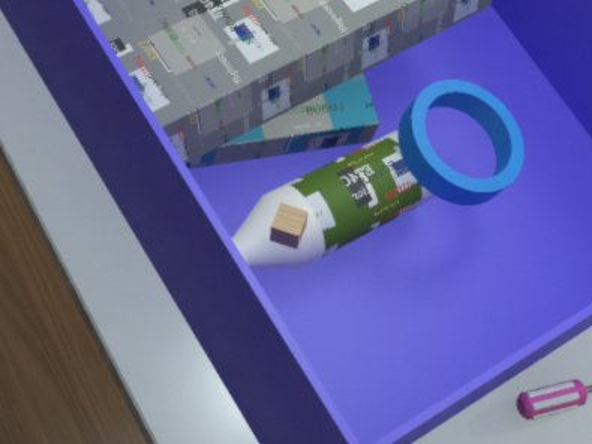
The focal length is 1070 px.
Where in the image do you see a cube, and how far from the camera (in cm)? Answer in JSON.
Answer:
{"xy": [288, 225], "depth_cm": 74.9}

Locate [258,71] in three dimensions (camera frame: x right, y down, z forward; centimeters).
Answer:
(-2.7, -10.7, 76.0)

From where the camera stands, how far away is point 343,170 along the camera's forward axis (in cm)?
80.2

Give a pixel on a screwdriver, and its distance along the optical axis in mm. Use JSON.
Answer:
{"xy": [570, 395], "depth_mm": 806}

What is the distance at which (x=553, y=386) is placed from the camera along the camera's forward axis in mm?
809

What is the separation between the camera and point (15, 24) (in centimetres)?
85.2

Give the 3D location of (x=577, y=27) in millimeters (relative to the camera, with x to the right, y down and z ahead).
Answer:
(237, -163, 883)

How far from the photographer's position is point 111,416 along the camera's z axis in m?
1.613

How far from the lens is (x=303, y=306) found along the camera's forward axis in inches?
32.09

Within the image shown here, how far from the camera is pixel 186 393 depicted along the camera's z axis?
77.5cm

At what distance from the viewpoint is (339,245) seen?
80.3cm

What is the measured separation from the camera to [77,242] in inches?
31.72
